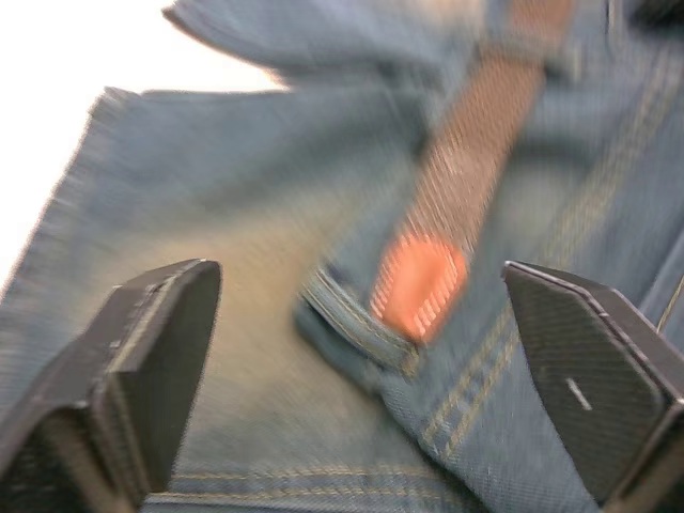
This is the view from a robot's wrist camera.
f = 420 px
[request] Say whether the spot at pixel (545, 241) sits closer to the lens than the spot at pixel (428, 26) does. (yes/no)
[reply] yes
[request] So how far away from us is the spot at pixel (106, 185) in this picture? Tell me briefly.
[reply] About 230 mm.
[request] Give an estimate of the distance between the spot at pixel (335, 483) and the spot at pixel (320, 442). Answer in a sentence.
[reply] They're about 14 mm apart.
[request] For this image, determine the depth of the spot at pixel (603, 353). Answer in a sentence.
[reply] It's about 57 mm away.
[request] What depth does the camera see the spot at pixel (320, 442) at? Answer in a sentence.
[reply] The depth is 145 mm.
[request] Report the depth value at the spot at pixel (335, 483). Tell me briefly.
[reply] Looks like 138 mm.
